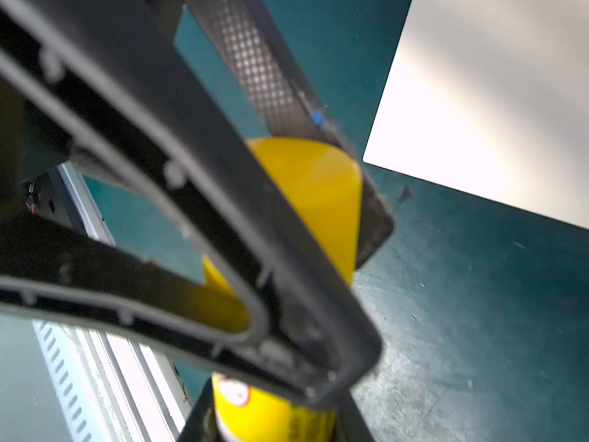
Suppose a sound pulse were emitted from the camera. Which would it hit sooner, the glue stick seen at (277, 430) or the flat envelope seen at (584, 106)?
the glue stick
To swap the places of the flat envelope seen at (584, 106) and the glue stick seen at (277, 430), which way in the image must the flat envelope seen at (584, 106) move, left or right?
left
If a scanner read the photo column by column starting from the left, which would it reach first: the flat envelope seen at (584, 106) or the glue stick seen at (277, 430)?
the glue stick
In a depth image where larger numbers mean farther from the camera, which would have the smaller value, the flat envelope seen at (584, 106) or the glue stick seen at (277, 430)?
the glue stick
